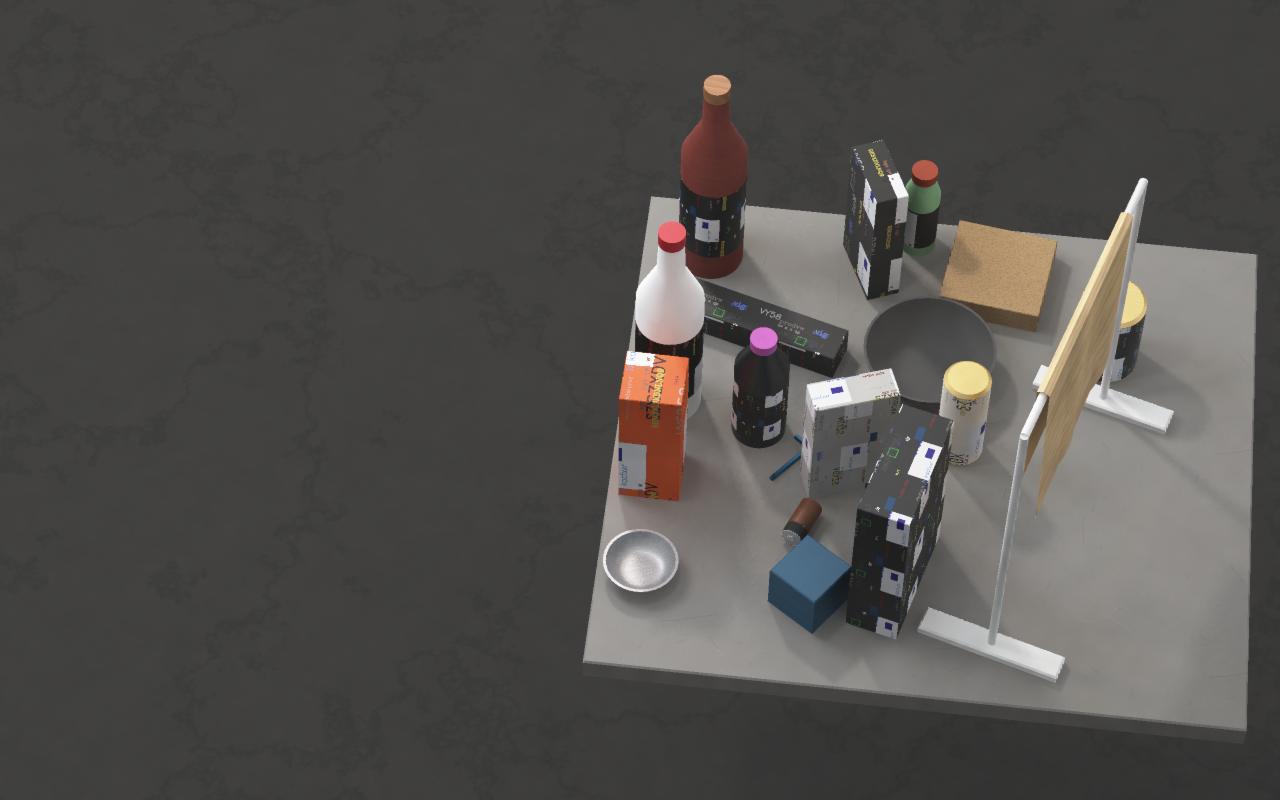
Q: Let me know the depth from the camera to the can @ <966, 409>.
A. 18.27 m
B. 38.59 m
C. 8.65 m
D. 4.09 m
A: D
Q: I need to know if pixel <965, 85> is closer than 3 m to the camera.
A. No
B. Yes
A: A
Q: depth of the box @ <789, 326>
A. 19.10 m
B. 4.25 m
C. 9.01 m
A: B
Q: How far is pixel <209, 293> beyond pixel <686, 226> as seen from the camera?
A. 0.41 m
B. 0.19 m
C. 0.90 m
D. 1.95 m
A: C
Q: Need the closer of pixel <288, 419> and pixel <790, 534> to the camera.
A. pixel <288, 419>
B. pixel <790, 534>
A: B
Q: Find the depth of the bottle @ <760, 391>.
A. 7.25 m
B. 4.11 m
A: B
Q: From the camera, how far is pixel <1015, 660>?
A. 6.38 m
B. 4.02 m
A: B
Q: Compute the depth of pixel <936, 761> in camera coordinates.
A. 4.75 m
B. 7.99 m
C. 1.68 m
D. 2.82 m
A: A
